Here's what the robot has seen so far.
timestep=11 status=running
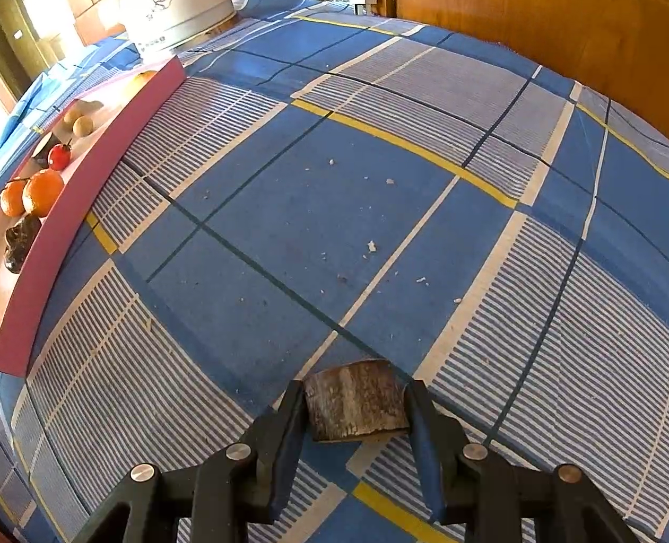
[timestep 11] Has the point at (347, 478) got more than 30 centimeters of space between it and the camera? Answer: No.
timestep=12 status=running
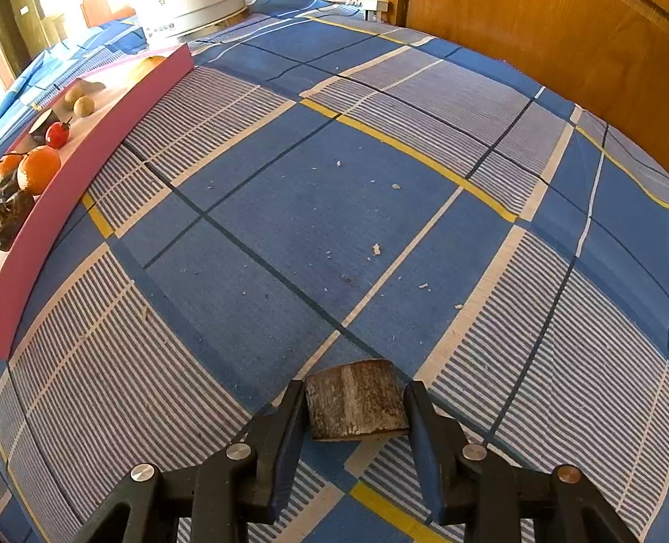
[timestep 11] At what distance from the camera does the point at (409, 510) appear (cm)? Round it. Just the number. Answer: 9
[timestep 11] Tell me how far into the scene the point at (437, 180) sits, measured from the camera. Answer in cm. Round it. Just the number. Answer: 17
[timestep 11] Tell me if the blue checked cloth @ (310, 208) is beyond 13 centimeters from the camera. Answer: Yes.
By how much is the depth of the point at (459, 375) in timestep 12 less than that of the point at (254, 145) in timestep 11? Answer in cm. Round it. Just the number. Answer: 7
